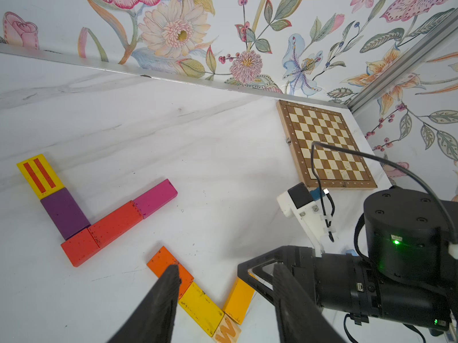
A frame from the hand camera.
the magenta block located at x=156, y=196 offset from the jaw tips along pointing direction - 18 cm
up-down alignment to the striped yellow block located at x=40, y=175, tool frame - 3 cm down
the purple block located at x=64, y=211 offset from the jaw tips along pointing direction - 13 cm
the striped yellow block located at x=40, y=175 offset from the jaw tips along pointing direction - 16 cm
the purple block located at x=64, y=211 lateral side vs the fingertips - Left
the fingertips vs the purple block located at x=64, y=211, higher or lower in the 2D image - Lower
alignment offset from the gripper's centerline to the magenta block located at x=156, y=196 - 11 cm to the left / 8 cm down
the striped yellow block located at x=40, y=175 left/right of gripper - Left
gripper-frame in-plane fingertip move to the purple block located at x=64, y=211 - 21 cm to the left / 7 cm down
